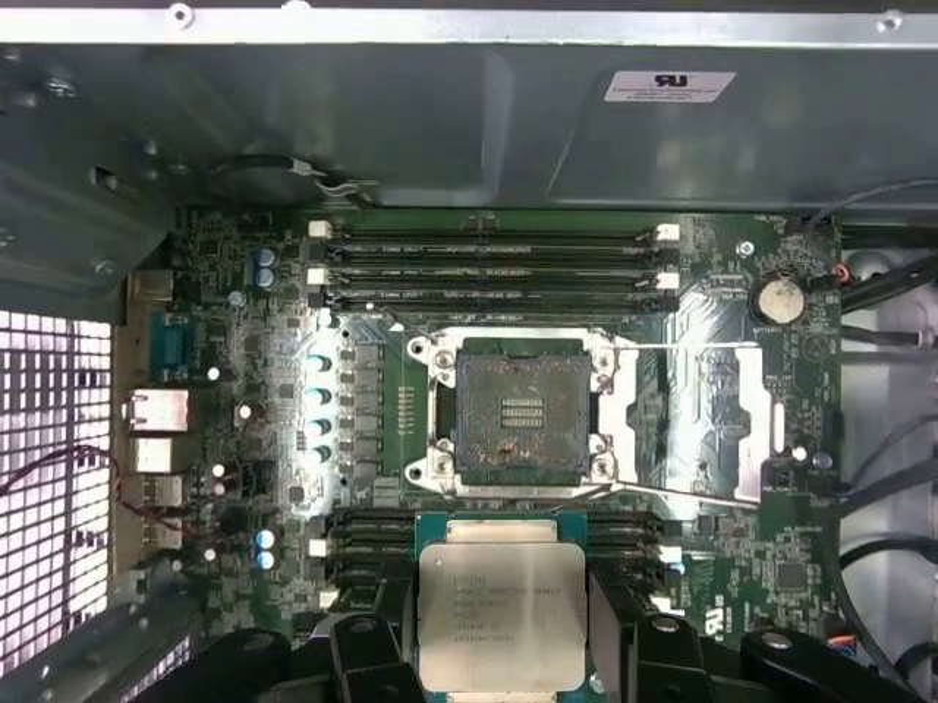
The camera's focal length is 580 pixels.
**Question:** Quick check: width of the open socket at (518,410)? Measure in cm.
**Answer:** 8.6 centimetres

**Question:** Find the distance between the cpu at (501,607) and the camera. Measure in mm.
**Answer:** 149 millimetres

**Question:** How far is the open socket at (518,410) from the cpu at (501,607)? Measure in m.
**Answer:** 0.117 metres

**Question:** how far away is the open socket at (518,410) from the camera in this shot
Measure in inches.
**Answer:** 10.1 inches

